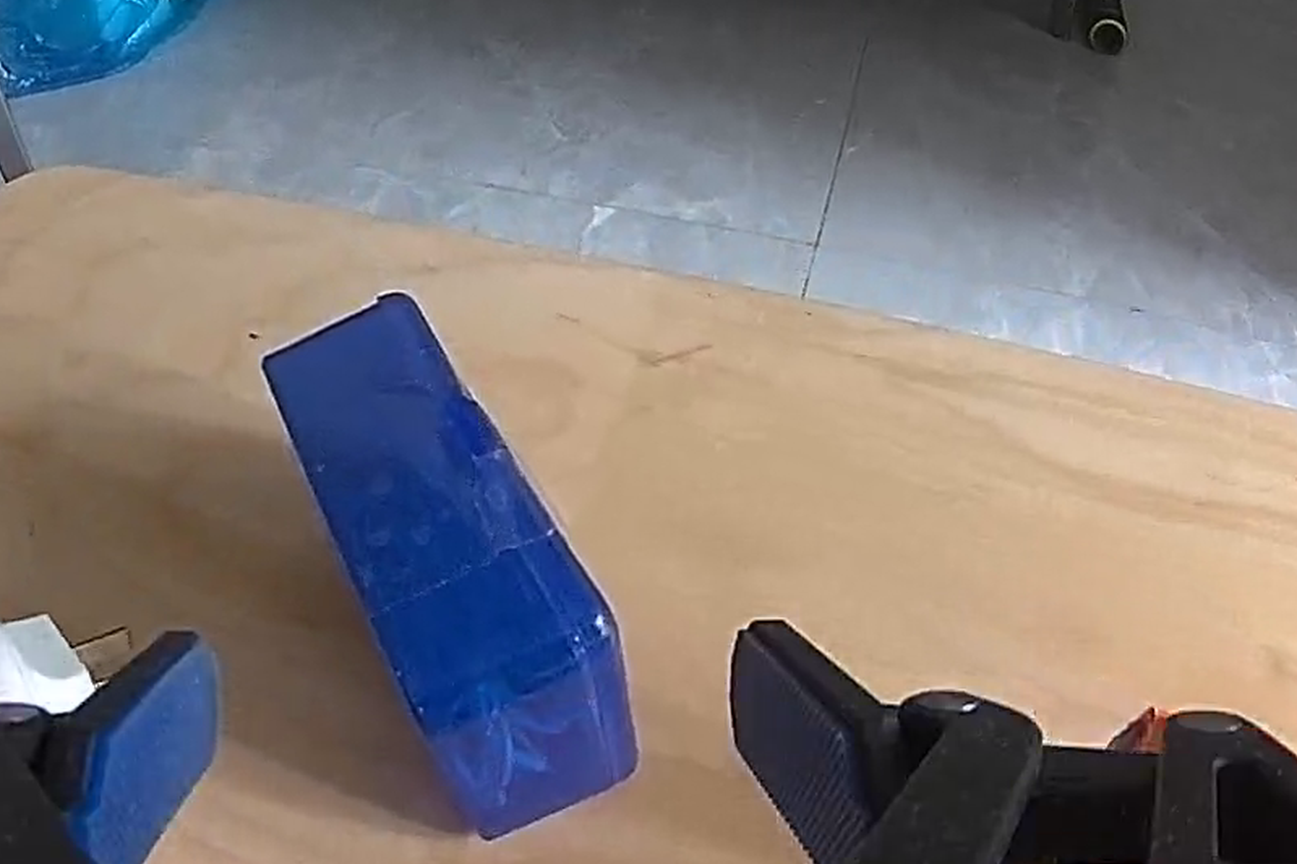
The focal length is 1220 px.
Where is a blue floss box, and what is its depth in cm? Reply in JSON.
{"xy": [496, 631], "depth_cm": 17.4}
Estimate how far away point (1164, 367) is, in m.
0.754
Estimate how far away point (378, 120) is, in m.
1.045
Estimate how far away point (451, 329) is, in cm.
30.0
